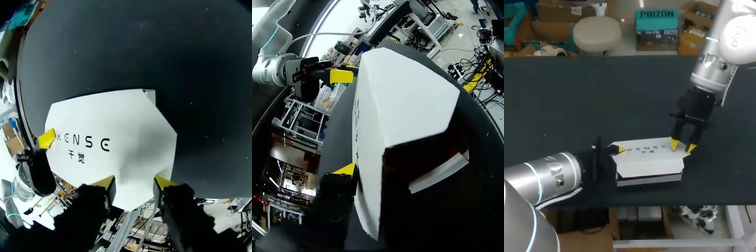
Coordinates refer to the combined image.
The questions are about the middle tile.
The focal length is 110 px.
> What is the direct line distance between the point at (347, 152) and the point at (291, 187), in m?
~6.16 m
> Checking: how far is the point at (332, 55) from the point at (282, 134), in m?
~3.86 m
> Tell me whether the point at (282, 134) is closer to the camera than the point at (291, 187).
yes
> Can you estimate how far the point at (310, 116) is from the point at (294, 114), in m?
~0.64 m
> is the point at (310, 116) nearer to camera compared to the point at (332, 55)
yes
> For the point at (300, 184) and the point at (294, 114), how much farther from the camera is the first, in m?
~1.23 m
